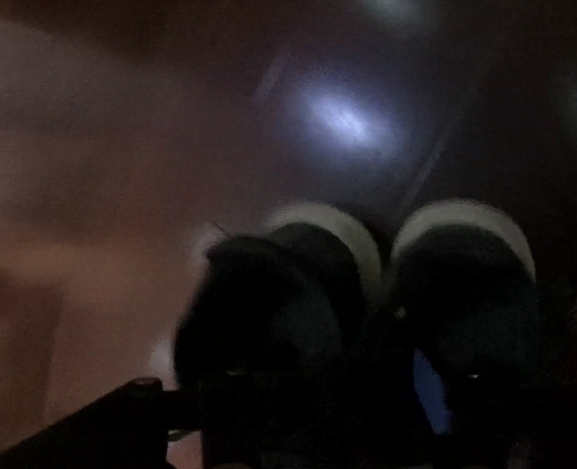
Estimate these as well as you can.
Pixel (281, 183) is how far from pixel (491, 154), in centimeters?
11.8 cm
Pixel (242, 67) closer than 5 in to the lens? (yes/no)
No
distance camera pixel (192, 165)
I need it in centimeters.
27.2 cm
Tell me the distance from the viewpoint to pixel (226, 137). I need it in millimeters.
260 mm
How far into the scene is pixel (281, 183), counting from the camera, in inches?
9.5 in
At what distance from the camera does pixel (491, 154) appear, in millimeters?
190 mm
